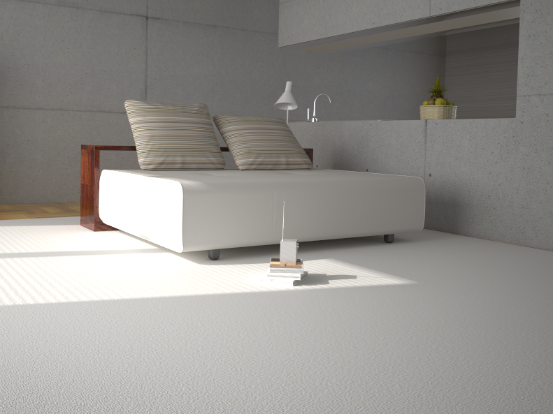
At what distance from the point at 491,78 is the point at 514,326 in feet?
26.2

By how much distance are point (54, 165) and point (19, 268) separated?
380 centimetres

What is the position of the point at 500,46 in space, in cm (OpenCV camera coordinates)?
(356, -255, 973)

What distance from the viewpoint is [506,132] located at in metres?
5.03

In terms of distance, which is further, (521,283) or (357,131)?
(357,131)

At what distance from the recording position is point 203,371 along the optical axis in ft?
7.00

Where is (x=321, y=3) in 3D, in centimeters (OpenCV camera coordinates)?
(51, -233, 693)

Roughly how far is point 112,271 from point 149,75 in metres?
4.62

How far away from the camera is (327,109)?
934 centimetres

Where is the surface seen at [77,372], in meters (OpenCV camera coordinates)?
(-0.67, 0.55, 2.09)

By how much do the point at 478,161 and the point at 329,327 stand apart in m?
3.13

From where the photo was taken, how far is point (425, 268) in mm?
3973

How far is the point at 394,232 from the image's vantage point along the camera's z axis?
15.8 ft

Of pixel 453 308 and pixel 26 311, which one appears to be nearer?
pixel 26 311

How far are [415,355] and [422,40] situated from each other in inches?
348

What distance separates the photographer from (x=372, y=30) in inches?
250

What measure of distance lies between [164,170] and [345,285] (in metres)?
2.21

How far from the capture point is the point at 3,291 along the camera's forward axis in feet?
10.2

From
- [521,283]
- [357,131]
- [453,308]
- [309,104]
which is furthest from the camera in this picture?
[309,104]

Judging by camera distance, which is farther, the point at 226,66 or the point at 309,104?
the point at 309,104

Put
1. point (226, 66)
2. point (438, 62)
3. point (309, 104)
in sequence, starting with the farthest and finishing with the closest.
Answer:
point (438, 62) > point (309, 104) > point (226, 66)

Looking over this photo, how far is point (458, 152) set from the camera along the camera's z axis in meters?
5.43

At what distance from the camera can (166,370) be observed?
2.14m
